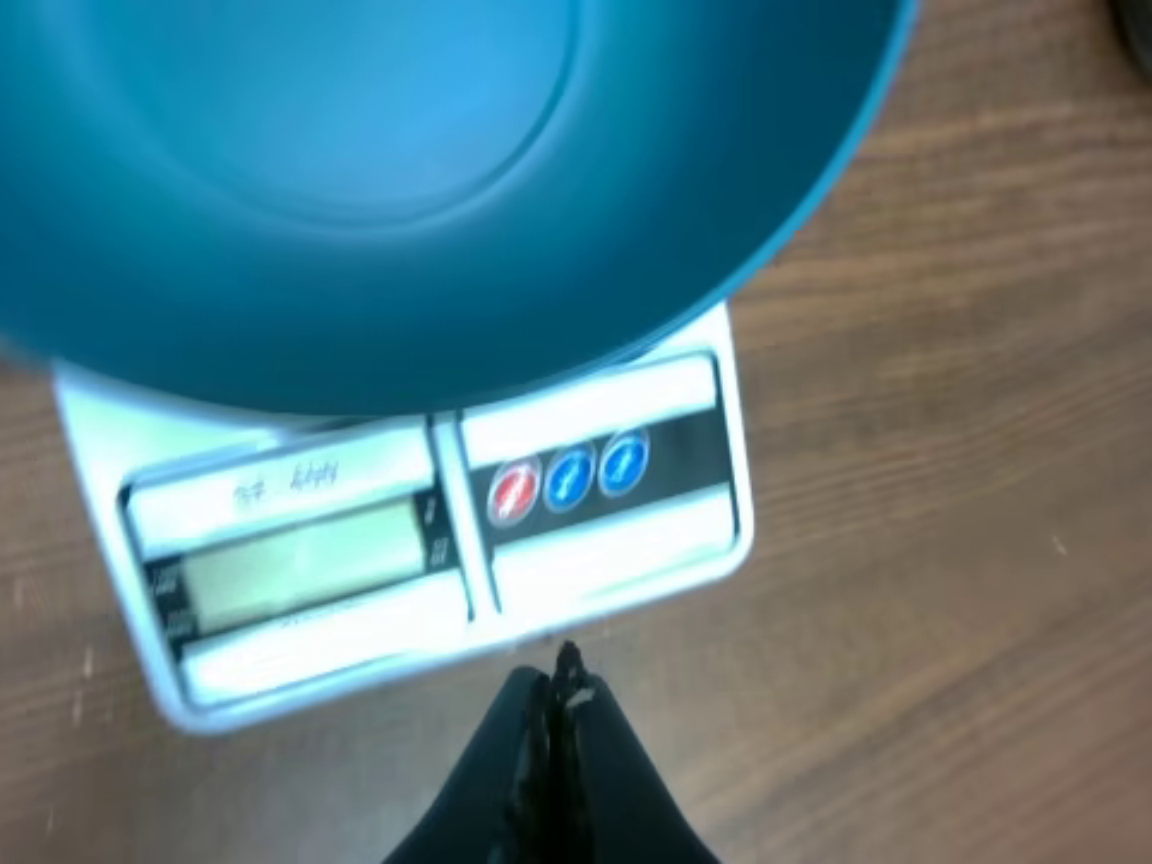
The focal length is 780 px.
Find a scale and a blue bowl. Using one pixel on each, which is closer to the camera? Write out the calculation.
Scale: at (342, 550), depth ≈ 17.9 cm
Blue bowl: at (284, 205), depth ≈ 15.1 cm
Compare the depths: 15.1 < 17.9
Answer: blue bowl
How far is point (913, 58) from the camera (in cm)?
23.0
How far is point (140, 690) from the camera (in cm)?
18.6
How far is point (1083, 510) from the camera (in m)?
0.26
